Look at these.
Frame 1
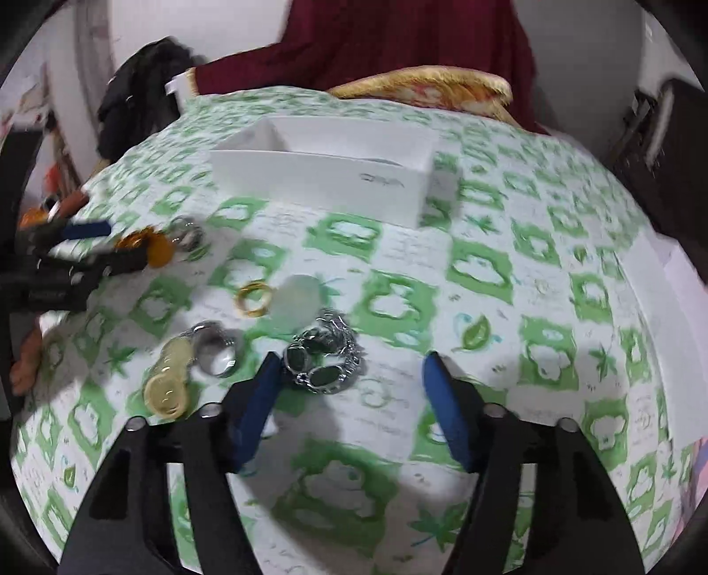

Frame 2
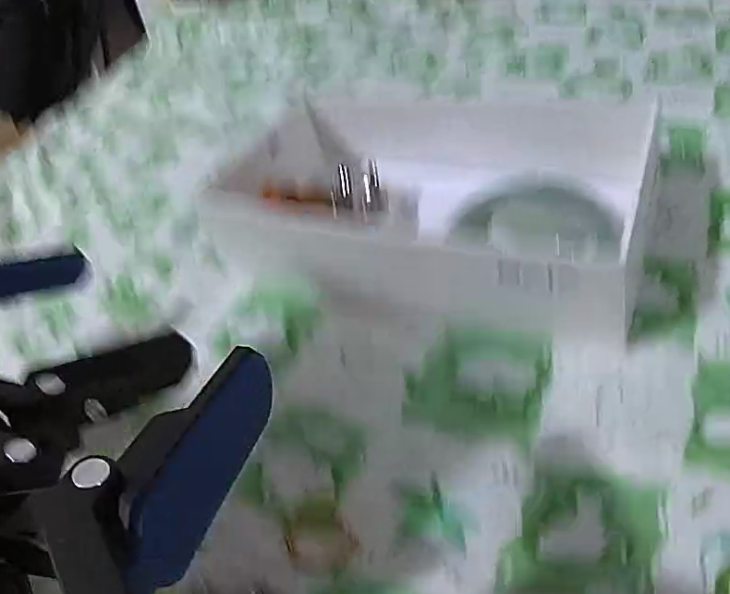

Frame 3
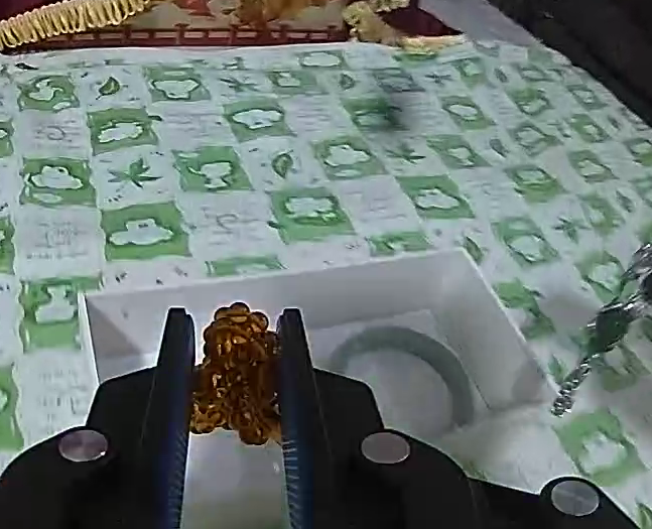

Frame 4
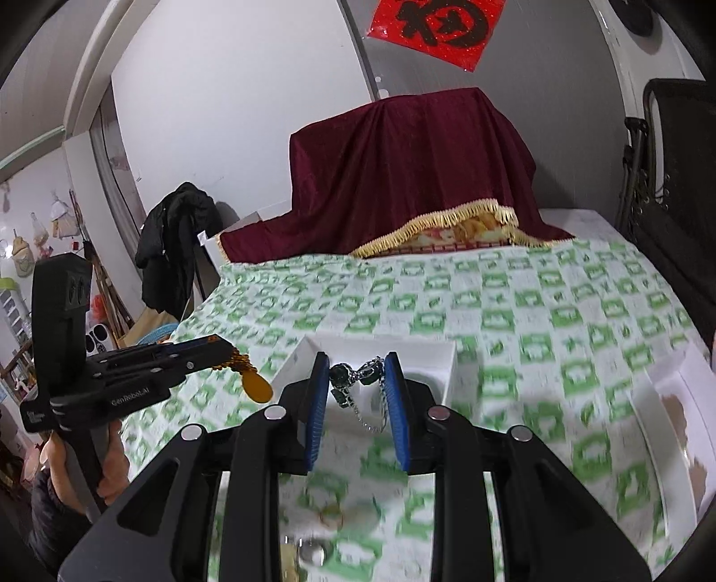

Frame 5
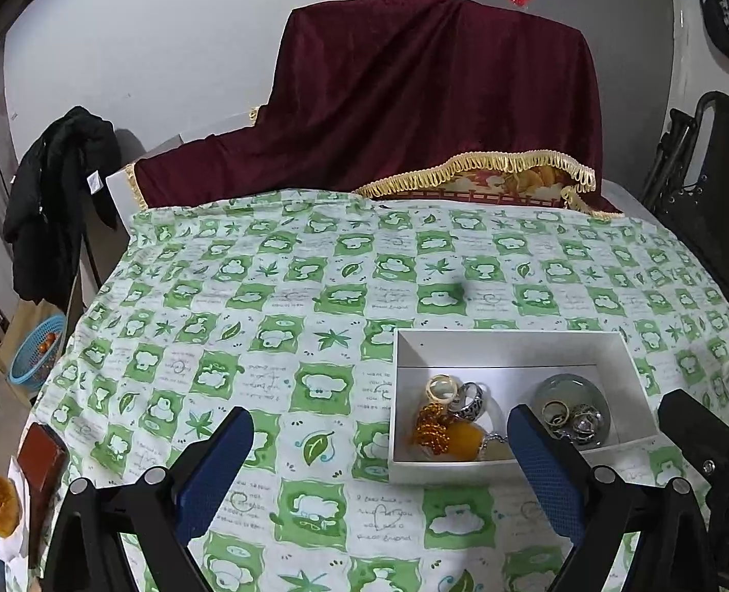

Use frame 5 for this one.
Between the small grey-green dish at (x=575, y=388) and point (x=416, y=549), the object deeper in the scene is the small grey-green dish at (x=575, y=388).
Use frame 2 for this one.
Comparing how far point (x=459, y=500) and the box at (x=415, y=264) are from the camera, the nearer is point (x=459, y=500).
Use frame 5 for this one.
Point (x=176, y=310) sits 29.8 cm from the camera.
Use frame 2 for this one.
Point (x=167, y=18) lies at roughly 61.8 cm from the camera.
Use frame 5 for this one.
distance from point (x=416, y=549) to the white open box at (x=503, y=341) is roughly 15.0 cm
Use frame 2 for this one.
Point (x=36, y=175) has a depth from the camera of 44.3 cm.
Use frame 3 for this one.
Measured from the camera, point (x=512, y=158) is 46.0 cm away.
